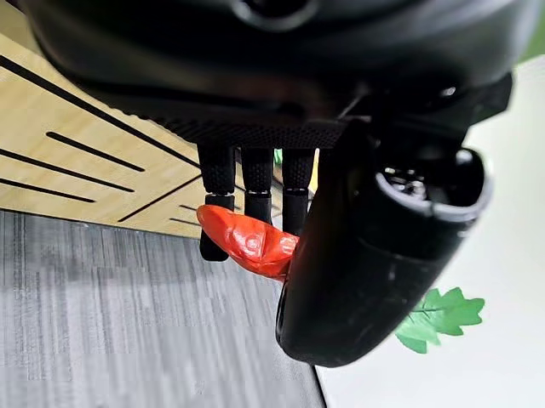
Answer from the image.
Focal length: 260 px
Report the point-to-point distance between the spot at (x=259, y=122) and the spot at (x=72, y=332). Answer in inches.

34.2

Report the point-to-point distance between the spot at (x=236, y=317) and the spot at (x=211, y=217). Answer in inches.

50.8

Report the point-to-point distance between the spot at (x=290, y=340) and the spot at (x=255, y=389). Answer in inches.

54.1

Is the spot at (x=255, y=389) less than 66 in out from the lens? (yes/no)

Yes

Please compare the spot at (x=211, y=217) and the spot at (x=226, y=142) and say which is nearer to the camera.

spot at (x=226, y=142)

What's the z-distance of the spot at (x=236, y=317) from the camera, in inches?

50.6

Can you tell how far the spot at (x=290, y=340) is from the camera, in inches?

3.0

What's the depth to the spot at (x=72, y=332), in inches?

26.0

